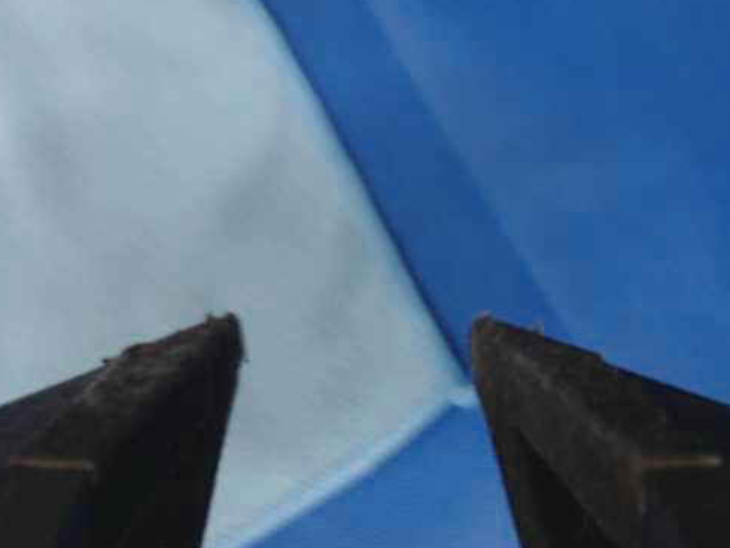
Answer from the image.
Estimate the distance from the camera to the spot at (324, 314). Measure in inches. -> 10.5
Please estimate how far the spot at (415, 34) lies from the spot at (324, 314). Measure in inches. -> 3.4
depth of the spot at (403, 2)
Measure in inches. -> 11.3
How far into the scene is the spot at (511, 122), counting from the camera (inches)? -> 10.9
